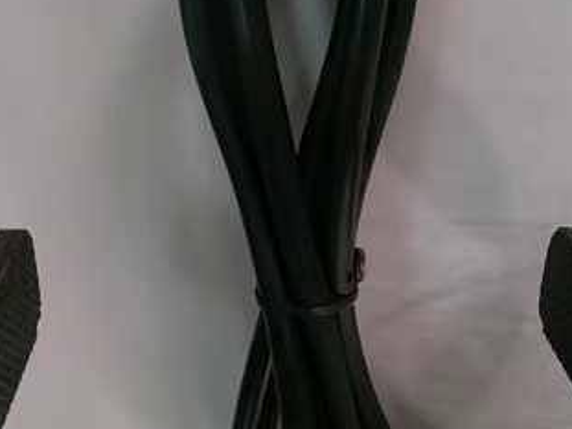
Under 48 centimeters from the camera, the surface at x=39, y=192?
Yes.
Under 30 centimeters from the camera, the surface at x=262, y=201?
Yes.
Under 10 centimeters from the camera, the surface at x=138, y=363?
No.
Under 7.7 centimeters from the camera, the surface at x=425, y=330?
No.
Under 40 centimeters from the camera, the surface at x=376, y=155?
Yes.
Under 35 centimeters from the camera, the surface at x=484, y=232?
Yes.
